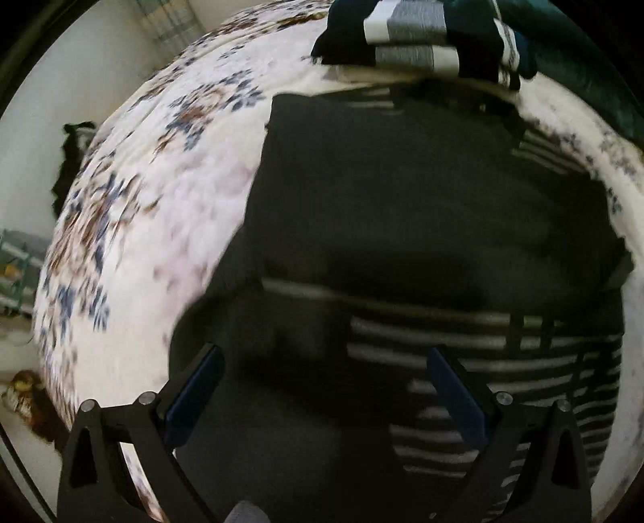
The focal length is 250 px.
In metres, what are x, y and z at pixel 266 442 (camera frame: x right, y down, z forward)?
(-0.039, 0.118, 0.138)

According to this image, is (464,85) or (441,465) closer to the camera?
(441,465)

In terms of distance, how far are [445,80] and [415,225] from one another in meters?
0.206

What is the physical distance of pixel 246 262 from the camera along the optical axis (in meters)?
0.175

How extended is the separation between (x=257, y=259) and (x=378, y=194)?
0.348 ft

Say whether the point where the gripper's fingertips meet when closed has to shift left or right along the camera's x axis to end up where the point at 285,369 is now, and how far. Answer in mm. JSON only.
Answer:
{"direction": "left", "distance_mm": 24}

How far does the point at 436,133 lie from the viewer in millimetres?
194

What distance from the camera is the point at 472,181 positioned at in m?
0.176

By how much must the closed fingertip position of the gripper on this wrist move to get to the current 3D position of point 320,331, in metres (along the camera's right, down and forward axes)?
(-0.001, 0.004, 0.028)

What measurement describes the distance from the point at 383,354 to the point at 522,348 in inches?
4.42

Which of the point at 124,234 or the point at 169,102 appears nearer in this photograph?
the point at 124,234

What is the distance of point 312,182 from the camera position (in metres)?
0.192

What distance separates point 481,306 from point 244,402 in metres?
0.180

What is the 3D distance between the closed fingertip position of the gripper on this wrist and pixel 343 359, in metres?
0.033

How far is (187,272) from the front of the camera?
19.8 cm

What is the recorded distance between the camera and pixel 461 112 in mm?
198

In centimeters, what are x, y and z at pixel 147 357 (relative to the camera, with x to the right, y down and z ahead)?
(-16.3, 7.9, 17.8)

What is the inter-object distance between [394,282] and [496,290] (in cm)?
8.1

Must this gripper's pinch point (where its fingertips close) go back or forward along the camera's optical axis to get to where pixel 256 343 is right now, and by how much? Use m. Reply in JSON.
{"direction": "forward", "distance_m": 0.030}

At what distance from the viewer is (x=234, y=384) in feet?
0.501

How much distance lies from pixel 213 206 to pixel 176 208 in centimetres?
5.1

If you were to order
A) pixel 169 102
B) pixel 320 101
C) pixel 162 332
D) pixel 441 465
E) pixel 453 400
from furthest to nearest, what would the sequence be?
pixel 169 102, pixel 320 101, pixel 162 332, pixel 441 465, pixel 453 400

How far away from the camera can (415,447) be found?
0.407 feet

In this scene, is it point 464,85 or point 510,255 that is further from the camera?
point 464,85

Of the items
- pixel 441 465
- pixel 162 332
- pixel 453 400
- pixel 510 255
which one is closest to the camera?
pixel 453 400

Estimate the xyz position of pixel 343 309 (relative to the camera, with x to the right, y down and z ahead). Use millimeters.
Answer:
(15, 24, 161)

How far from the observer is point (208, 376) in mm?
92
